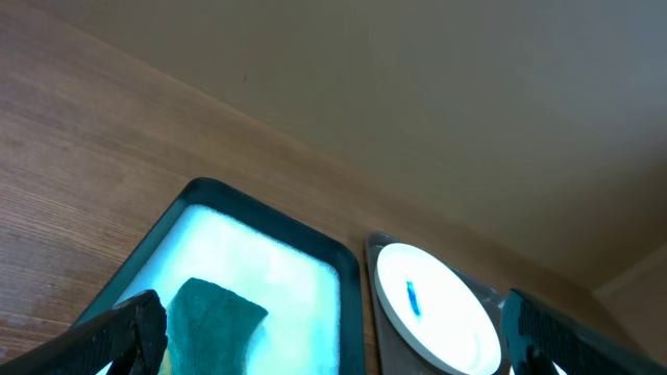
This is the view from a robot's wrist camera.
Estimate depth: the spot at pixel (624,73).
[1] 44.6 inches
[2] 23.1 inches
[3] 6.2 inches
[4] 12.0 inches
2
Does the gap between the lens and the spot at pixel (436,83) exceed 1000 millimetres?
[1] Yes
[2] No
2
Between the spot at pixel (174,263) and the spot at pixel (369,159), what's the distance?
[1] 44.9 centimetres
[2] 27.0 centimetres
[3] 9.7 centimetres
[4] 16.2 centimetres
1
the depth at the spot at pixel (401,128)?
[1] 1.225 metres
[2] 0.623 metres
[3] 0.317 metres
2
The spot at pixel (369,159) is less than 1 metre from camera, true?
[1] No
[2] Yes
2
